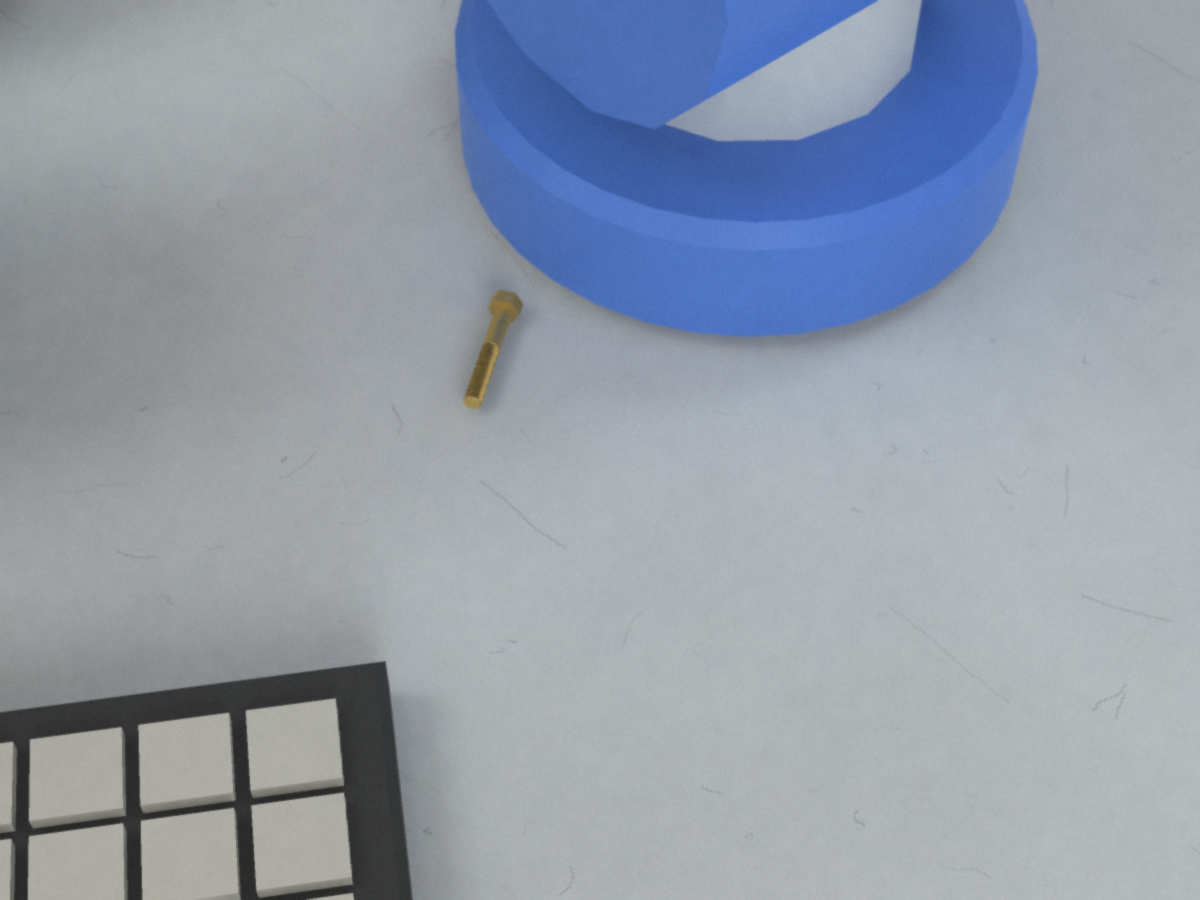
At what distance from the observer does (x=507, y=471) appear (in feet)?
1.359

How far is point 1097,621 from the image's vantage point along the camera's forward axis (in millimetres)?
393

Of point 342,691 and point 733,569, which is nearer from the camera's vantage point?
point 342,691

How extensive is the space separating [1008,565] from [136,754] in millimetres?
172

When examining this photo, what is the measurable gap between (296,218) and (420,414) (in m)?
0.064

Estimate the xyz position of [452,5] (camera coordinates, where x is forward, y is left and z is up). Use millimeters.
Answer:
(501, 37, 110)

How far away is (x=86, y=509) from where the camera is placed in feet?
1.339

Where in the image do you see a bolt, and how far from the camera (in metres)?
[492,344], 0.429 metres

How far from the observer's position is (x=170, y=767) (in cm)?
35.4

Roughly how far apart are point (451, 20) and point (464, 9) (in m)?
0.047

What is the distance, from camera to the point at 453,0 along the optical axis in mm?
502

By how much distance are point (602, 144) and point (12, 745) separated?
0.169 meters

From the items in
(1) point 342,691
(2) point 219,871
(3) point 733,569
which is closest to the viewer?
(2) point 219,871

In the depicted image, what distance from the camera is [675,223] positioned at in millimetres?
410

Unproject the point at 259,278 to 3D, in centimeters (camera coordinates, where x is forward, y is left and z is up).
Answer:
(44.6, 7.5, 3.8)

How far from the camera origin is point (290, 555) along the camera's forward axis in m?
0.402

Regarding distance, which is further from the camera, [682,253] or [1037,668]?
[682,253]

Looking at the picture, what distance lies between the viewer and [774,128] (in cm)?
42.0
